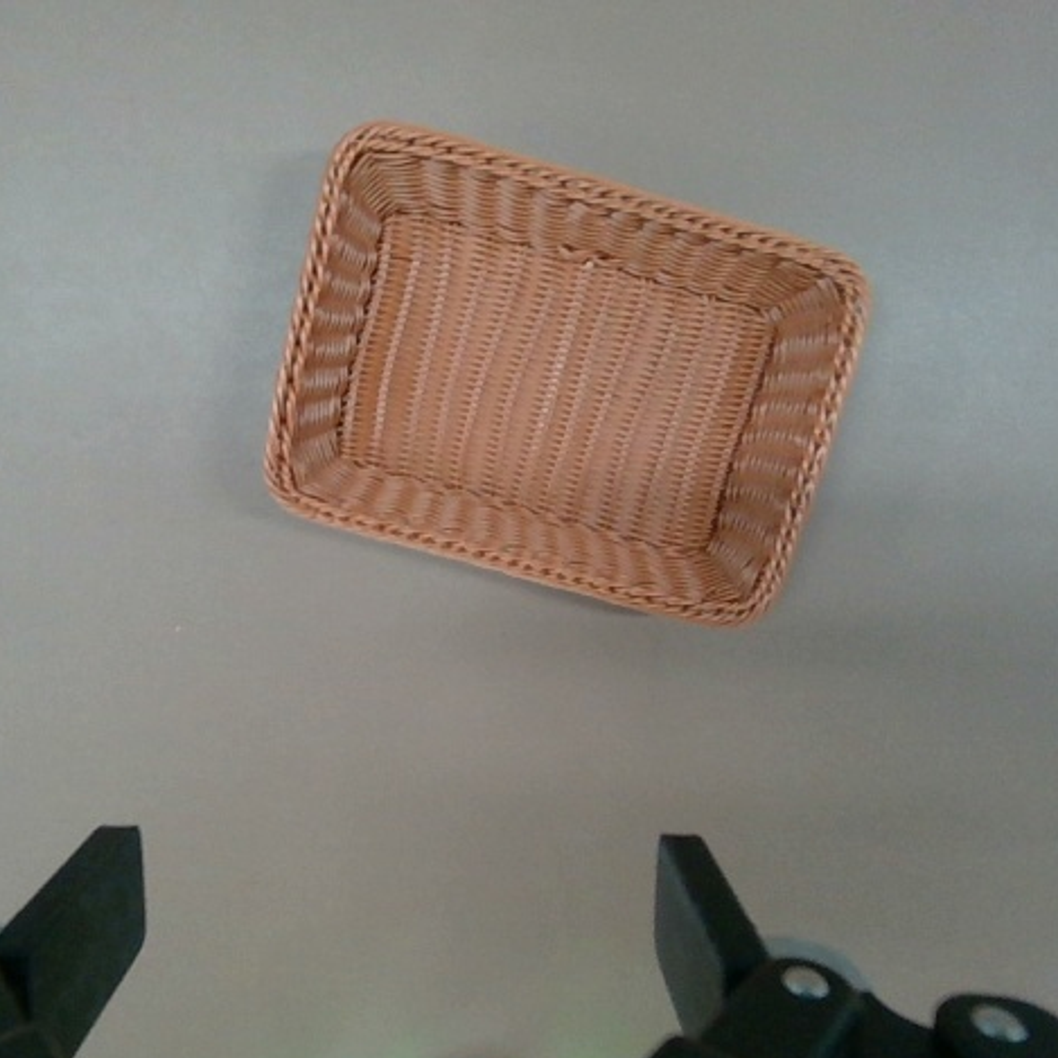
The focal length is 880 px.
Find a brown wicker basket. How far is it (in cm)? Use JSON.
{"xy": [556, 377], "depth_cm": 59.9}
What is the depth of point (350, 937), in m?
0.686
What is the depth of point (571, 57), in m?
0.567
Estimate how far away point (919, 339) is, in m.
0.600
